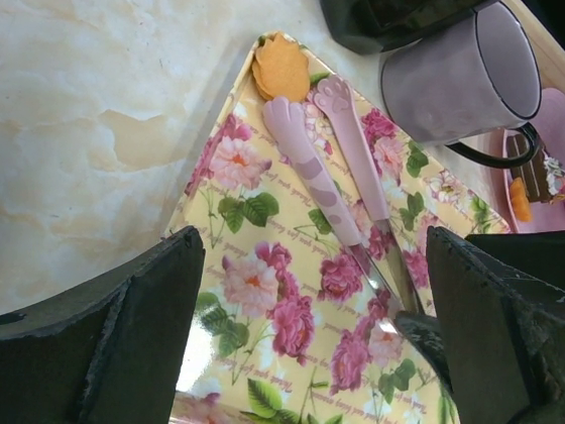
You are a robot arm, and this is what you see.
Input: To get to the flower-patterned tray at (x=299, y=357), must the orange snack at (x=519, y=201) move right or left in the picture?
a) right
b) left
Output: b) left
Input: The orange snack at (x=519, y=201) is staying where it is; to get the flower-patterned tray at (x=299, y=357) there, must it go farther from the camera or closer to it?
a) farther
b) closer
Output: a) farther
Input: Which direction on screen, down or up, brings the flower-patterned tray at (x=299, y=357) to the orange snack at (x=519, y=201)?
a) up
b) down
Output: a) up
